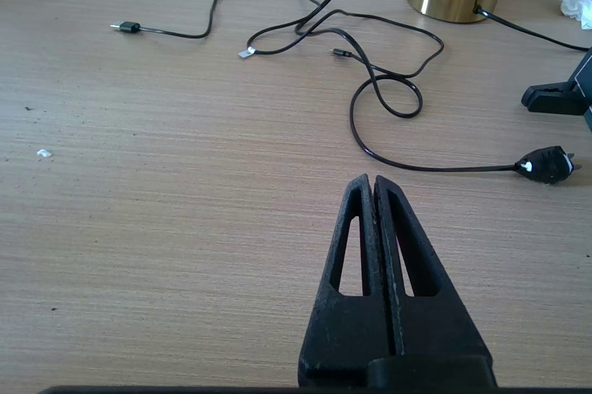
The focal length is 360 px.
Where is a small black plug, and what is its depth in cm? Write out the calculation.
Pixel: (547, 167)
Opposite edges: (521, 174), (571, 157)
Size in the image = √((571 - 521)² + (174 - 157)²) = 53 px
Actual size ≈ 4.3 cm
Distance = focal length · actual size / size in the image = 360 · 4.3 / 53 = 29.2 cm
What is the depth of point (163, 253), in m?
0.25
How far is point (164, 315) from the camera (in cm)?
22.5
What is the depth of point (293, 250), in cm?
25.5
